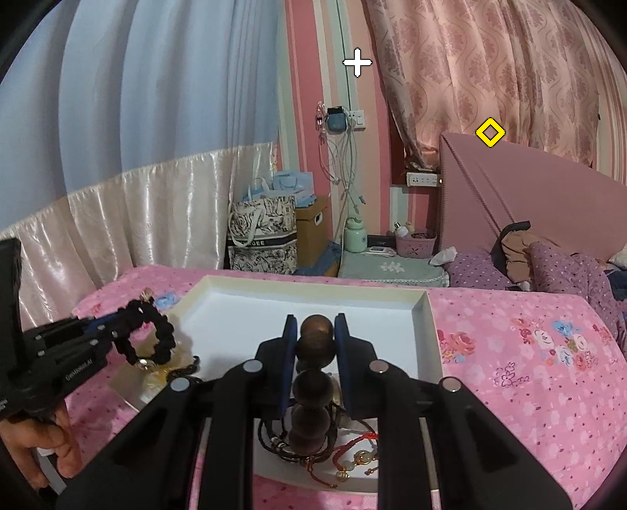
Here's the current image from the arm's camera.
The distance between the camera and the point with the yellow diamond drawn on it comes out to seventy-nine centimetres.
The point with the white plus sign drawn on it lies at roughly eighty-three centimetres from the camera.
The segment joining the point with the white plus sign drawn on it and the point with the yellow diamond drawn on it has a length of seventy centimetres.
